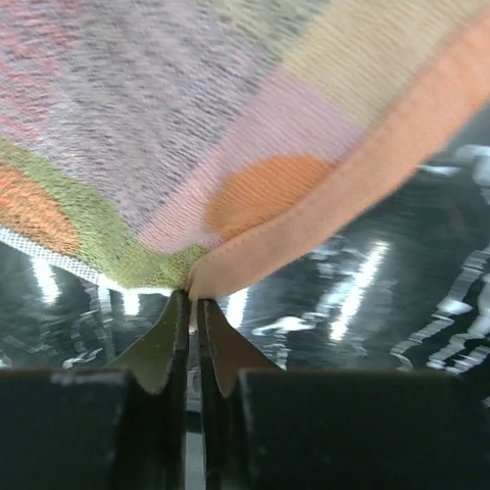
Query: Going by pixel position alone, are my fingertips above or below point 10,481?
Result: The fingertips appear above point 10,481 in the frame.
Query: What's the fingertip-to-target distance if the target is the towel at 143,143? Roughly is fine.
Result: 6cm, roughly.
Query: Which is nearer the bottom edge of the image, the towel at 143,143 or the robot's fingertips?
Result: The robot's fingertips are closer to the bottom edge than the towel at 143,143.
